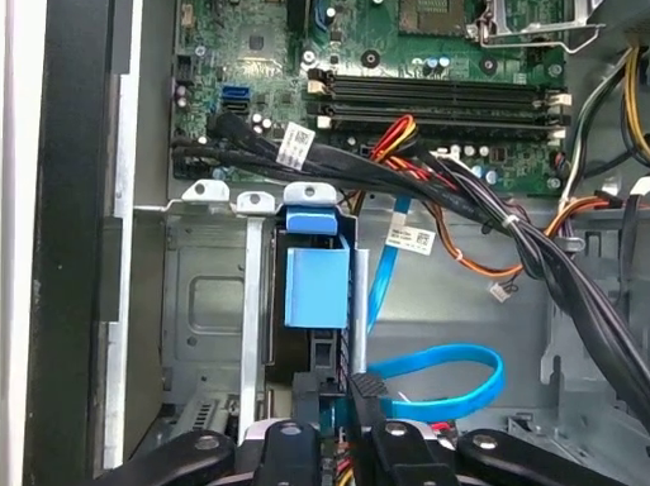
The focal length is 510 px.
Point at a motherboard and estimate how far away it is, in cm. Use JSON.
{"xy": [332, 9], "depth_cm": 30.2}
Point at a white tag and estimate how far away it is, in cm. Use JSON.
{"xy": [298, 138], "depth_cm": 23.1}
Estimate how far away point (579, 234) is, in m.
0.290
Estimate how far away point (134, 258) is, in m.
0.246
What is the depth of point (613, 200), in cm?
27.2
